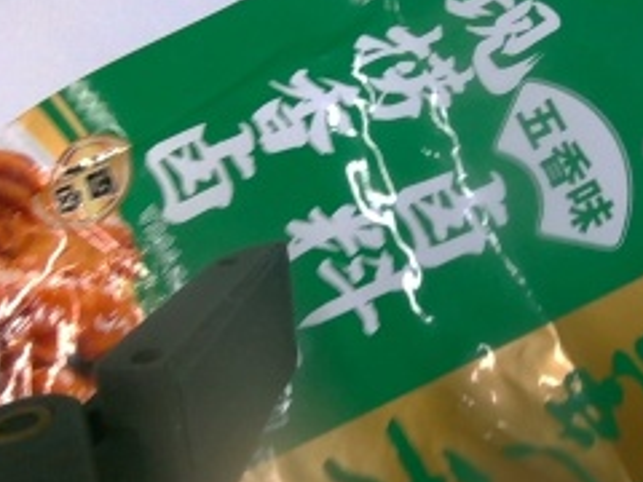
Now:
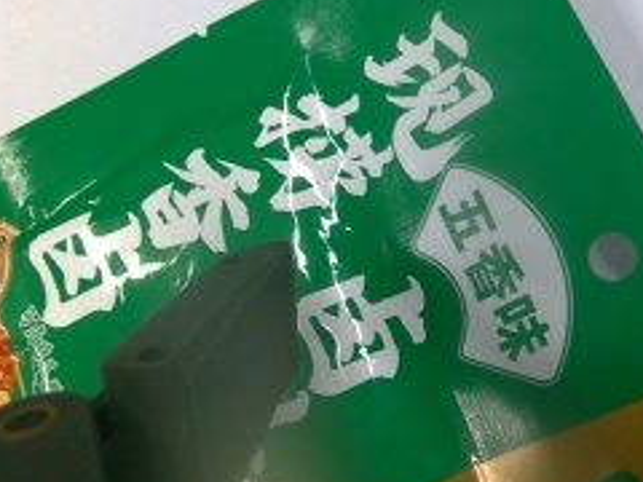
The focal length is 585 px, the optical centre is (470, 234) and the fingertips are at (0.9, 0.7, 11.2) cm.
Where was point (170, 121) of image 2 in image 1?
[271, 48]
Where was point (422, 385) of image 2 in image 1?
[505, 259]
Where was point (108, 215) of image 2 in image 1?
[221, 126]
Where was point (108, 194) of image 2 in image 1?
[220, 108]
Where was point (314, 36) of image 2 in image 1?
out of view
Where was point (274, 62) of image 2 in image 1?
out of view
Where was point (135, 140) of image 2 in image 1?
[240, 63]
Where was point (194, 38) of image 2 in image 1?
out of view
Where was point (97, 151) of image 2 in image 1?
[206, 73]
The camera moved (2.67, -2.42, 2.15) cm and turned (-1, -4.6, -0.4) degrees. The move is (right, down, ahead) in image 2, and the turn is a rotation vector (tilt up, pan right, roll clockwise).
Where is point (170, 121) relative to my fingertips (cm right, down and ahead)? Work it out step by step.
Match in image 1: (271, 48)
Lens distortion: small
Without the rotation = (271, 48) rotated by (1, 4.6, 0.4) degrees = (322, 40)
Shift in x = 322 − 170 = 152 px
Pixels from centre = 322 − 470 = -148 px
Depth = (focal length × move right − pixels from centre × move ahead) ÷ shift = (585 × 2.67 − (-148) × 2.15) ÷ 152 = (1561.95 − (-318.2)) ÷ 152 = 1880.15 ÷ 152 = 12.4 cm
Right of the camera = (x − centre x) × depth ÷ focal length = (170 − 470) × 12.4 ÷ 585 = -6.4 cm
Down from the camera = (y − centre y) × depth ÷ focal length = (121 − 234) × 12.4 ÷ 585 = -2.4 cm
Offset = (right, down, depth) − fingertips = (-6.4, -2.4, 12.4) − (0.9, 0.7, 11.2) = (-7.3, -3.1, 1.2) cm
Would closing now pinch that exact spot? no
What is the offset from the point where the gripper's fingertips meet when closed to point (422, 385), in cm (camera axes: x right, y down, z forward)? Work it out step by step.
Match in image 1: (505, 259)
Lens distortion: small
Without the rotation = (505, 259) rotated by (1, 4.6, 0.4) degrees = (552, 249)
Shift in y = 249 − 385 = -136 px
Pixels from centre = 249 − 234 = 15 px
Depth = (focal length × move down − pixels from centre × move ahead) ÷ shift = (585 × (-2.42) − 15 × 2.15) ÷ (-136) = (-1415.7 − 32.25) ÷ (-136) = -1447.95 ÷ (-136) = 10.6 cm
Right of the camera = (x − centre x) × depth ÷ focal length = (422 − 470) × 10.6 ÷ 585 = -0.9 cm
Down from the camera = (y − centre y) × depth ÷ focal length = (385 − 234) × 10.6 ÷ 585 = 2.7 cm
Offset = (right, down, depth) − fingertips = (-0.9, 2.7, 10.6) − (0.9, 0.7, 11.2) = (-1.8, 2.0, -0.6) cm
Would closing now pinch that exact spot? no
